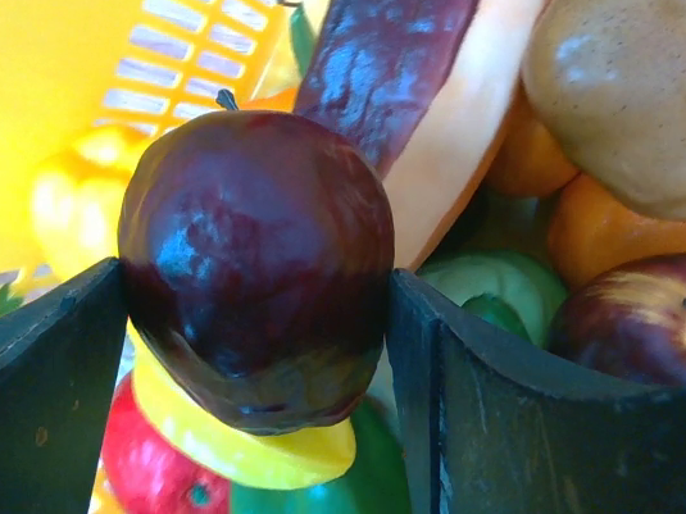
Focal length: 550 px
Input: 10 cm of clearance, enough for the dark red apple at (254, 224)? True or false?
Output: True
